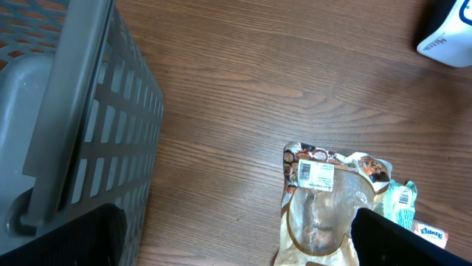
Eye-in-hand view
Width-wise, the white barcode label near column 315, row 171 comes in at 4.8 centimetres.
The Euclidean distance from the white barcode label near column 315, row 171 to the grey basket near column 82, row 103 measures 30.3 centimetres.
Comparing the grey basket with the white barcode label near column 315, row 171, the object at greater depth is the white barcode label.
